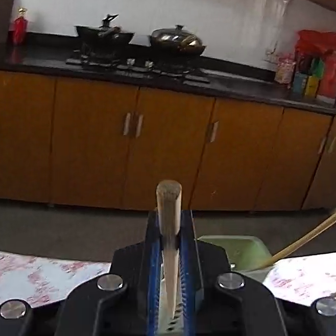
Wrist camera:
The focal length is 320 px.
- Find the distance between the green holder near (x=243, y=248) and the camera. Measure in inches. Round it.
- 16 in
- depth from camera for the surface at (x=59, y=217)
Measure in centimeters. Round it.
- 156 cm
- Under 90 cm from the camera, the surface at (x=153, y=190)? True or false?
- false
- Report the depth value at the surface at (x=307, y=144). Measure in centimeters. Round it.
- 174 cm
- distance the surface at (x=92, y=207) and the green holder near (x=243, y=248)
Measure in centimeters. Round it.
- 141 cm
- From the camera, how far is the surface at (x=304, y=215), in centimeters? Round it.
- 208 cm
